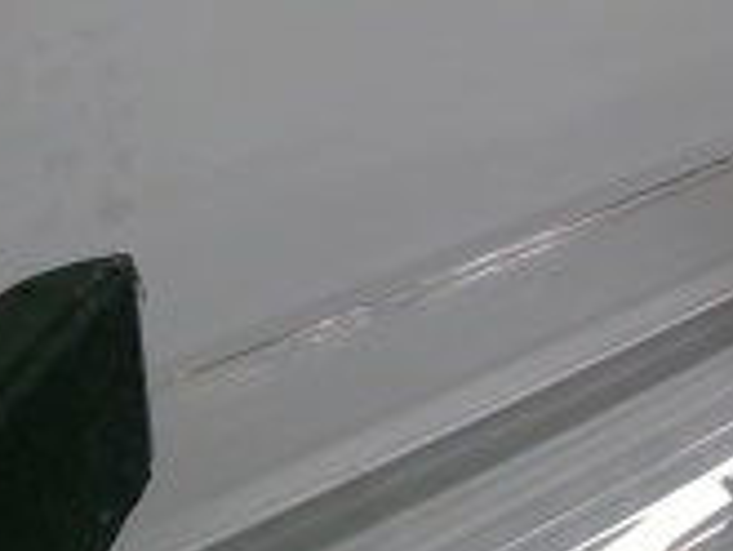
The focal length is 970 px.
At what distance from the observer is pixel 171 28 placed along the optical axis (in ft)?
1.248

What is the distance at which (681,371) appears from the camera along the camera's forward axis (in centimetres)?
28.8

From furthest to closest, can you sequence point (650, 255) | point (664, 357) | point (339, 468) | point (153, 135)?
1. point (153, 135)
2. point (650, 255)
3. point (664, 357)
4. point (339, 468)

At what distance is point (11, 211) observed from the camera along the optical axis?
325 mm

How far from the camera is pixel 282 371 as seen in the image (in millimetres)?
289

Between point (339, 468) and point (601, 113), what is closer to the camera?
point (339, 468)

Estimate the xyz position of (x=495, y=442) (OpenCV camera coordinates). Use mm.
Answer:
(37, 47, 275)

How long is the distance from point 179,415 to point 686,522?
0.474 feet

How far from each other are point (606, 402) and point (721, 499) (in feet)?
0.138

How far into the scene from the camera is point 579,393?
0.933 ft

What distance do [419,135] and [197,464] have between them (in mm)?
144

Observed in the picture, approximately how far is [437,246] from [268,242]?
5.5 cm

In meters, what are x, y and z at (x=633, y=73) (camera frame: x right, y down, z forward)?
(0.105, -0.080, 0.370)

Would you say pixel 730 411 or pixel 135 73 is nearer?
pixel 730 411

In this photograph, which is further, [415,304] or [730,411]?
[415,304]

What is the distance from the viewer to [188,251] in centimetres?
31.7

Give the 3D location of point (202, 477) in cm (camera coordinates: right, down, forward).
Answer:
(-4.4, 5.5, 26.9)

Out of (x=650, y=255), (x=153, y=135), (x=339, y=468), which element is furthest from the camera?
(x=153, y=135)

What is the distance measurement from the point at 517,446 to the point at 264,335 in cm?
8.3

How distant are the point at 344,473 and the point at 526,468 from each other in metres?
0.051

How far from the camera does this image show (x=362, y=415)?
28.0 centimetres

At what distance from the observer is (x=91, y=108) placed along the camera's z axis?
35.4 cm

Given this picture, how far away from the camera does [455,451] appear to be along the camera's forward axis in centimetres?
27.3
